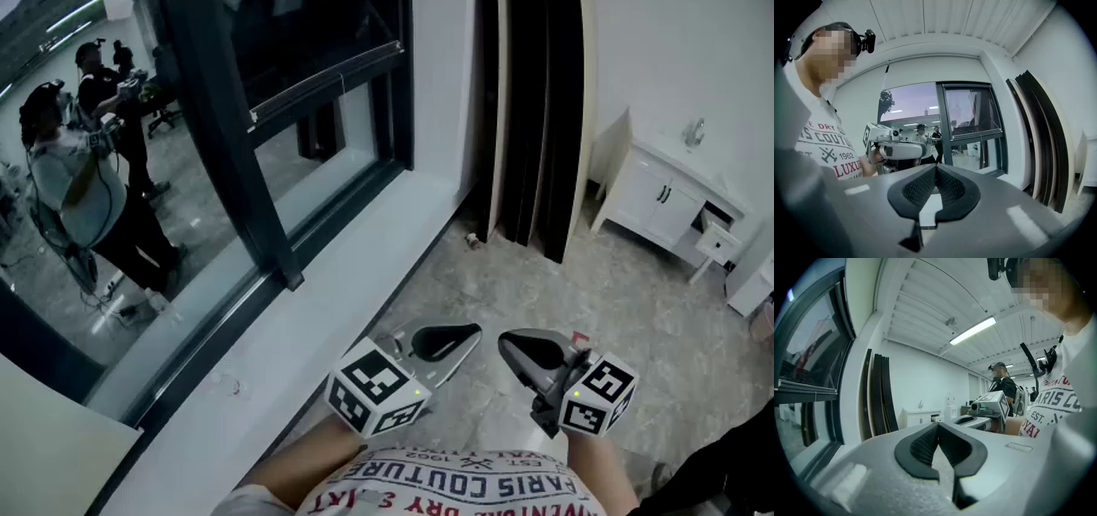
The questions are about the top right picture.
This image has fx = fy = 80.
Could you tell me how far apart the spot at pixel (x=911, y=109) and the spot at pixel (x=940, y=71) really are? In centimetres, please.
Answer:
My estimate is 69.8 centimetres.
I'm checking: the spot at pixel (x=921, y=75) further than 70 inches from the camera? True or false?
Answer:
False.
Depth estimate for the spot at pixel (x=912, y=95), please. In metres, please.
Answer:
0.944 metres, roughly.
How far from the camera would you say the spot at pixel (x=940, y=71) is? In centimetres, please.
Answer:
Its depth is about 96.9 centimetres.
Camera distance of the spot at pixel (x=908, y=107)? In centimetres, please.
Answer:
It's roughly 93.1 centimetres from the lens.
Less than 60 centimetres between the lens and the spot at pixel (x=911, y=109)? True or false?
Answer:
False.
